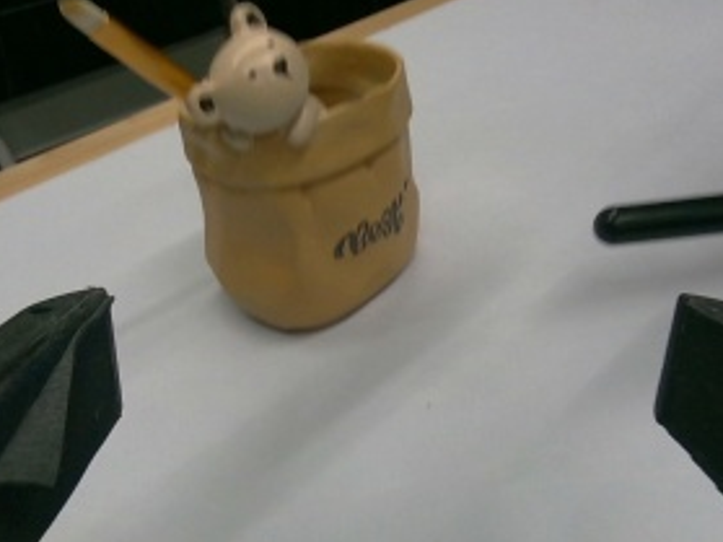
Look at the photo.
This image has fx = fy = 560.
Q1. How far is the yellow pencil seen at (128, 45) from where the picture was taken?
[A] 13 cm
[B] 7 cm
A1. A

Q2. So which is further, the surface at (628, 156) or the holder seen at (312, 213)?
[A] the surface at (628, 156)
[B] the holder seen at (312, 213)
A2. A

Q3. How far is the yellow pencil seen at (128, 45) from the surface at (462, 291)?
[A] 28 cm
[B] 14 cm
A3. B

